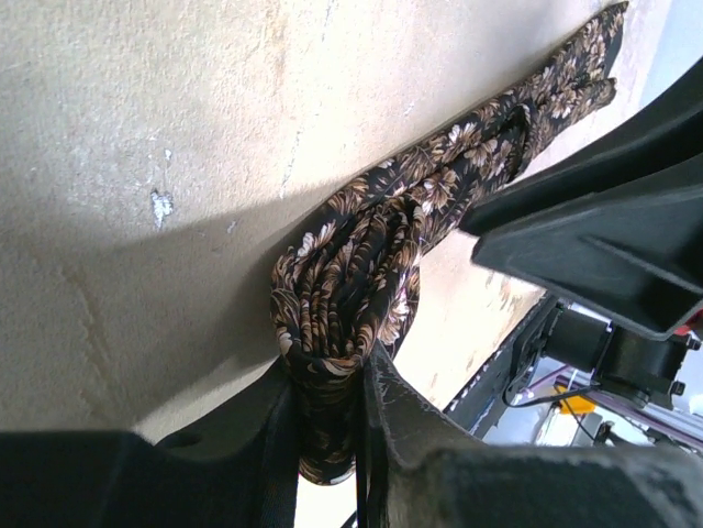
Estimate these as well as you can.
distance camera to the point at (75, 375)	10.9 cm.
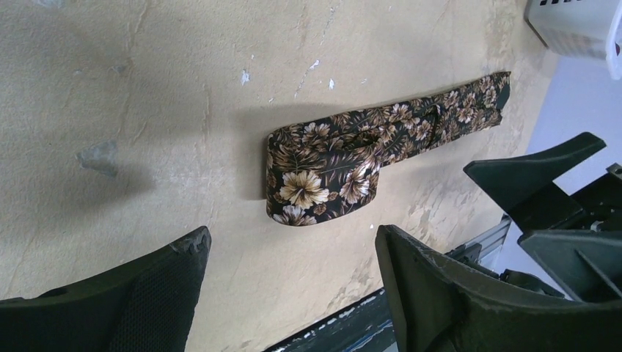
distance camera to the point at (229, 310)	23.2 cm.
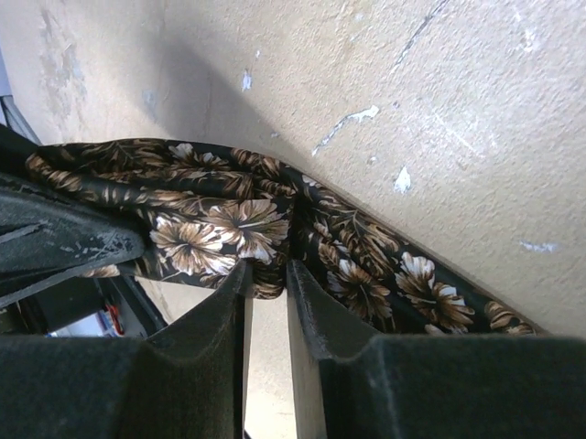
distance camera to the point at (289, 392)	20.4 cm.
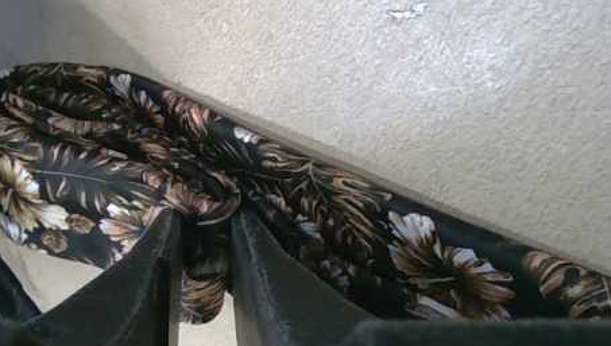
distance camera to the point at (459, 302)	11.1 cm.
